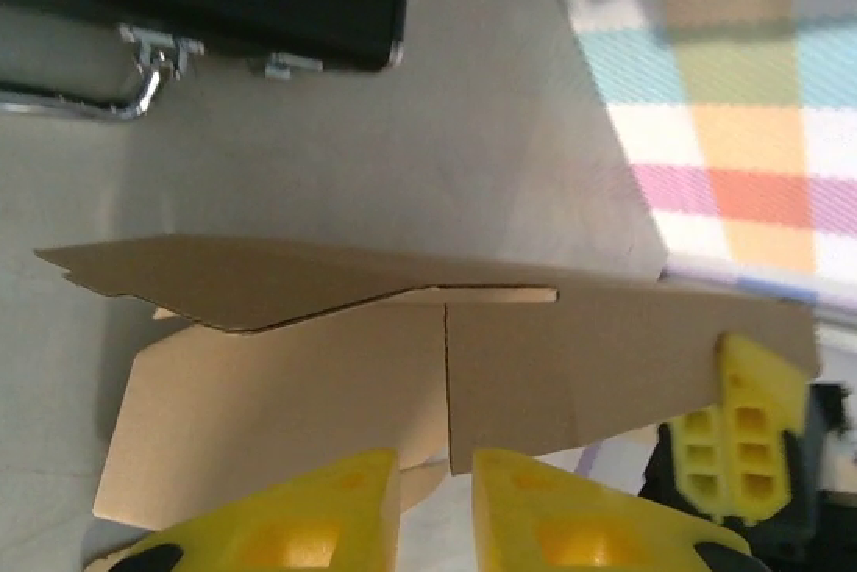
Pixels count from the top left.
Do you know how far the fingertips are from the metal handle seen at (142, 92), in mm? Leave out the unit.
227
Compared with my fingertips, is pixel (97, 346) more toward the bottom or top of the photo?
top
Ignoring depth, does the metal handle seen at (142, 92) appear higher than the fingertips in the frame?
yes
